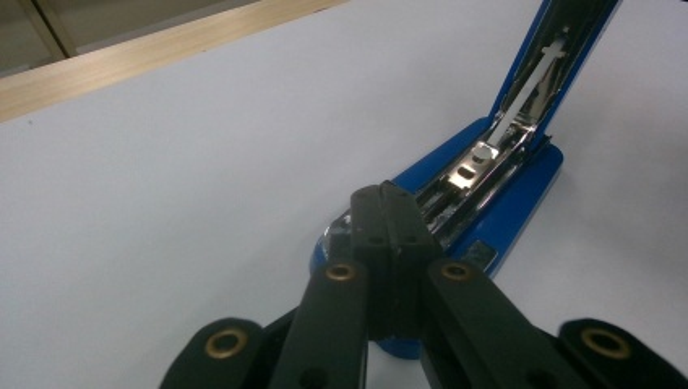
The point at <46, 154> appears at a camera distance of 17.4 cm.
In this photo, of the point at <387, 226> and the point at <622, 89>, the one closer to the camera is the point at <387, 226>.
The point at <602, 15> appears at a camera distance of 12.5 cm.
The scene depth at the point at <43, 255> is 13.8 cm.
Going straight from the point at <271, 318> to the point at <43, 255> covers 9.6 cm.
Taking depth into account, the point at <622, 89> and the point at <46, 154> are 34.5 cm apart.
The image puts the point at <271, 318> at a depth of 12.5 cm.
